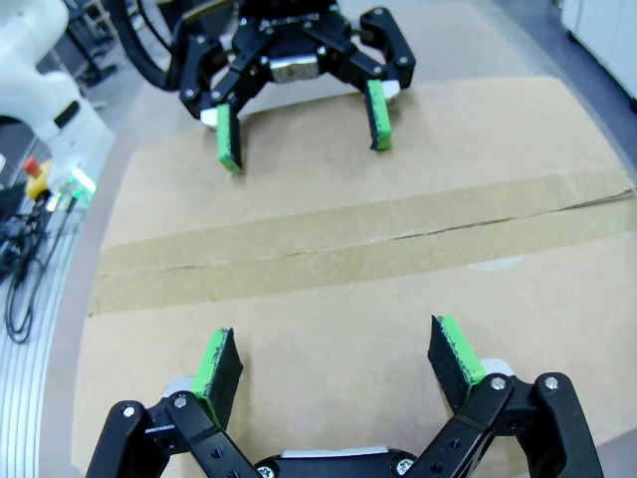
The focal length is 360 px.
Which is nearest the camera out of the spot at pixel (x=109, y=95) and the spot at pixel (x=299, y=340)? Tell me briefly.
the spot at pixel (x=299, y=340)
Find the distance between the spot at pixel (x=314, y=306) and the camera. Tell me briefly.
Close to 16.5 cm.
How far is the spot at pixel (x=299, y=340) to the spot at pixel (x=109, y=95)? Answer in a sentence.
The distance is about 289.4 cm.
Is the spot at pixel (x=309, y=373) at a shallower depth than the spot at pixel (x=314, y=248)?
Yes.
